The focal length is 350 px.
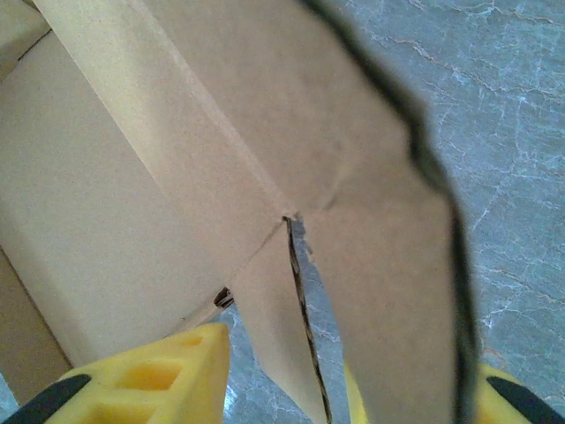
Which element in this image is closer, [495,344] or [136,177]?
[495,344]

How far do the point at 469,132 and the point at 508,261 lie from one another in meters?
0.09

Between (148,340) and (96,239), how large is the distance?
9.3 cm

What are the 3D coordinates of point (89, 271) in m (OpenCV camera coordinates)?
(-0.163, 0.052, 0.283)

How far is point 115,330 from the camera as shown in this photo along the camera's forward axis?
0.911ft

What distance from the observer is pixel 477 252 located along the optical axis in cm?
23.1

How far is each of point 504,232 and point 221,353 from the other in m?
0.22

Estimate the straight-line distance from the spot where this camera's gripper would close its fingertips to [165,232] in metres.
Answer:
0.20

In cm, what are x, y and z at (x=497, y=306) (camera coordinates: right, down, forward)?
(14.1, 6.5, 22.8)

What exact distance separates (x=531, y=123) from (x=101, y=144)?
32.0 cm

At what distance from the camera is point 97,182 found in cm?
28.4

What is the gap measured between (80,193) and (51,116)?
73 mm

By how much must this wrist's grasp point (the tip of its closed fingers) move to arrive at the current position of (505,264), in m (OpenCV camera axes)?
(0.146, 0.002, 0.134)

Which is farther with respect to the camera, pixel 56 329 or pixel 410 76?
pixel 56 329

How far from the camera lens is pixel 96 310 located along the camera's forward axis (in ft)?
0.92

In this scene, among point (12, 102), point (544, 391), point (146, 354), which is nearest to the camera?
point (146, 354)

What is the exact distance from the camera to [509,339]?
0.743 ft

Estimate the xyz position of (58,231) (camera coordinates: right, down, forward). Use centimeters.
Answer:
(-19.3, 1.9, 29.0)

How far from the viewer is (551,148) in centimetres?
22.4

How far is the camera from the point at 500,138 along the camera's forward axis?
0.23 m

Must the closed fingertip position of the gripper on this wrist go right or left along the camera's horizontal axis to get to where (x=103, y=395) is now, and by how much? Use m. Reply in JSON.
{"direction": "left", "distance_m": 0.032}

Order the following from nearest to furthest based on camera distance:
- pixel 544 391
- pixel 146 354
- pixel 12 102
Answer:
pixel 146 354, pixel 544 391, pixel 12 102

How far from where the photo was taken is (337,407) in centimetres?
24.6

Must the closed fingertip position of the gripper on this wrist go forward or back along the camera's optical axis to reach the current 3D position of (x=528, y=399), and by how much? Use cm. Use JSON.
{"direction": "back", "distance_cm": 3.6}

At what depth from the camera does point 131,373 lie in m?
0.07

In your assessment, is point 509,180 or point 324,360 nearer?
point 509,180

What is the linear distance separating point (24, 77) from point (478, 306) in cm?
40.7
